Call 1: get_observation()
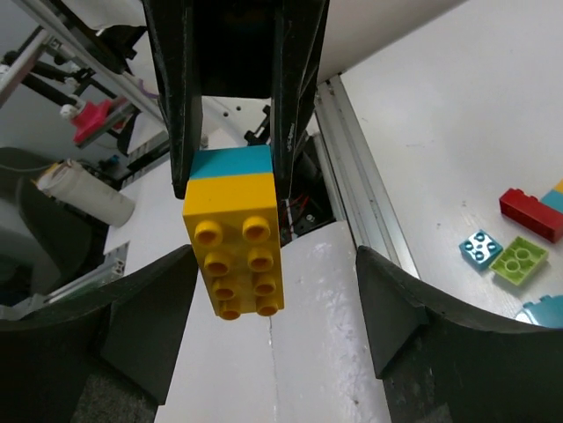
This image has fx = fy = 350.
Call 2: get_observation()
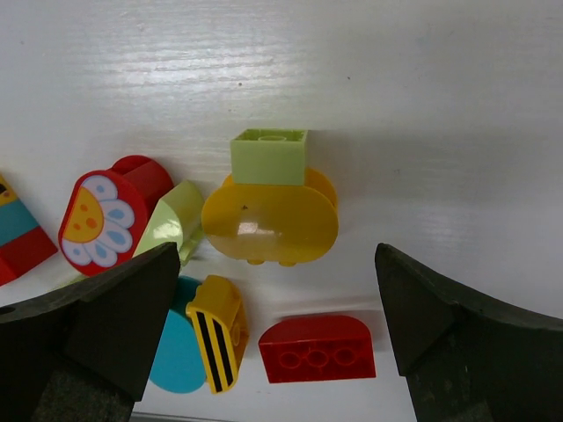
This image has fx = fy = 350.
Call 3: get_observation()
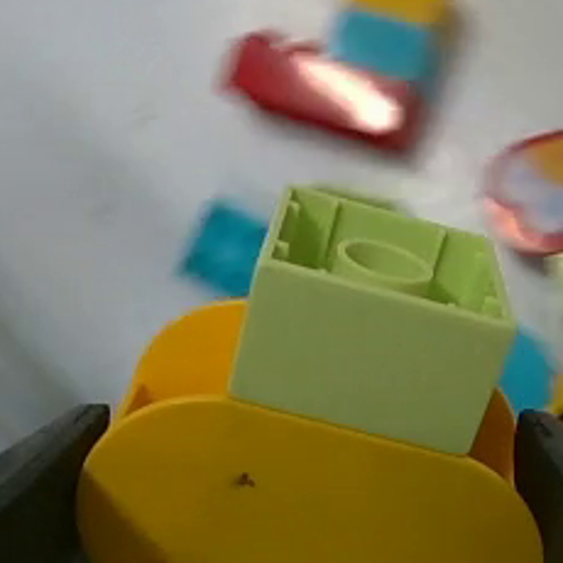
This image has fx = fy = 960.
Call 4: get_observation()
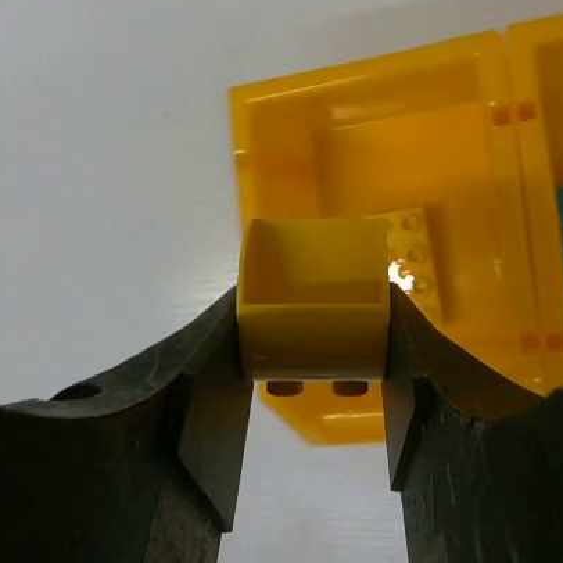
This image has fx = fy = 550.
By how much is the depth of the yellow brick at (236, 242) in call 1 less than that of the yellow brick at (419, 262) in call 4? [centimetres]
16.1 cm

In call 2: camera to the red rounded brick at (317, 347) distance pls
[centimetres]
approx. 19.3 cm

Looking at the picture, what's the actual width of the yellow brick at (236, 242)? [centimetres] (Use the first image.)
approx. 2.9 cm

